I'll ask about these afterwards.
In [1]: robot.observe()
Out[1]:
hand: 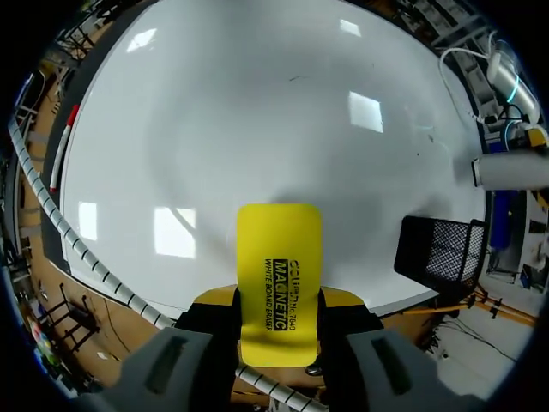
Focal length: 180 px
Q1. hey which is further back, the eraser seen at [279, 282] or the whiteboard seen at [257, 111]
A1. It's the whiteboard.

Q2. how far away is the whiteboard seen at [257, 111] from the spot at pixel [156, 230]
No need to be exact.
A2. ~6 in

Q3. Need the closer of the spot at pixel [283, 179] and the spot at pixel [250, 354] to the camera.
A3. The spot at pixel [250, 354], by the look of it.

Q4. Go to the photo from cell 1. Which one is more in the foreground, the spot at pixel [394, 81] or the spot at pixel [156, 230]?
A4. The spot at pixel [156, 230] sits closer.

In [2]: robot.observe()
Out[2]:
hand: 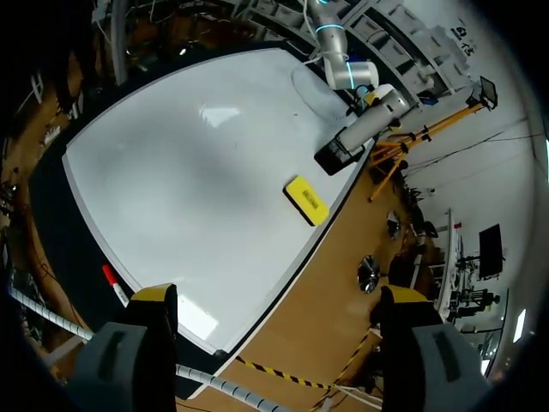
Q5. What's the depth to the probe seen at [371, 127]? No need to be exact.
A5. Somewhere near 12 in.

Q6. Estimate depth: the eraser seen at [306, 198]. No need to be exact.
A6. 15 in or so.

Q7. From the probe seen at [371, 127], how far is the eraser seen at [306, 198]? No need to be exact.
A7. Roughly 8 in in a straight line.

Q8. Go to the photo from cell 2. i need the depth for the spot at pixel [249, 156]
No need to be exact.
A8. Roughly 15 in from the viewpoint.

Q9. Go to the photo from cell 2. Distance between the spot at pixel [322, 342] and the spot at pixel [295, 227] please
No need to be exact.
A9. 53 in or so.

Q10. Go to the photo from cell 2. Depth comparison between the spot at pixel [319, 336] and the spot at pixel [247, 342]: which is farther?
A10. It would be the spot at pixel [319, 336].

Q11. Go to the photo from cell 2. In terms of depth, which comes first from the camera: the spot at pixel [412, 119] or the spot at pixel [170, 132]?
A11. The spot at pixel [170, 132], I think.

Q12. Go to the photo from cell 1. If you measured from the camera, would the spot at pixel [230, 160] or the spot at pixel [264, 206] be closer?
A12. Looks like the spot at pixel [264, 206].

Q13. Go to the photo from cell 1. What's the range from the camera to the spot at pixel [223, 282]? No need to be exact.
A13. It's about 6 in away.

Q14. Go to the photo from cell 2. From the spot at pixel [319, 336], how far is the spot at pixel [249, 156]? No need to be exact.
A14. Somewhere around 56 in.

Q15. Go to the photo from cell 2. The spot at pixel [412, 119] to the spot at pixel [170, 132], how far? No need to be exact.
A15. About 98 in.

